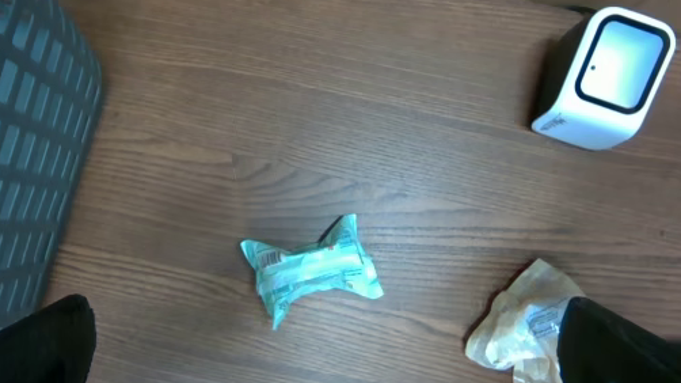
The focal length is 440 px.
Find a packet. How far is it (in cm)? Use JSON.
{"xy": [328, 265], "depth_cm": 40.6}
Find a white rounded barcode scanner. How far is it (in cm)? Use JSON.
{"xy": [607, 63], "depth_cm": 42.3}
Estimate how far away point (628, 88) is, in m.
0.426
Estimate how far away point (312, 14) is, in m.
0.491
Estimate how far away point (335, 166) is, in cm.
46.6
